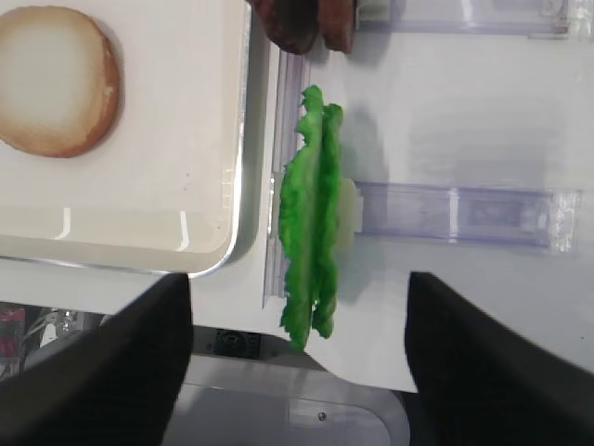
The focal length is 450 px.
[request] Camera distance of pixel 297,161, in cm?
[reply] 16.8 centimeters.
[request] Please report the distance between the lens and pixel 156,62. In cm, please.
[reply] 29.6 centimeters.
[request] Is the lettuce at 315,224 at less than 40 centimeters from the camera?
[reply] Yep.
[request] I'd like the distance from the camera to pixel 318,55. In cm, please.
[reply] 28.2 centimeters.
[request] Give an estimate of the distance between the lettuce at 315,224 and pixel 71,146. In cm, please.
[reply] 19.2 centimeters.
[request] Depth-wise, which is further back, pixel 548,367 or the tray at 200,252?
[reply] The tray at 200,252.
